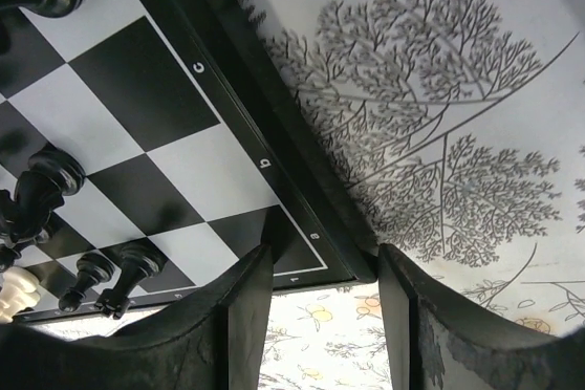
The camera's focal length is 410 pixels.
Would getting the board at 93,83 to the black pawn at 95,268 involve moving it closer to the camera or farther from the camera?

farther

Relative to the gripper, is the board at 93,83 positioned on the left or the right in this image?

left

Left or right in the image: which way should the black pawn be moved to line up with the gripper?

right

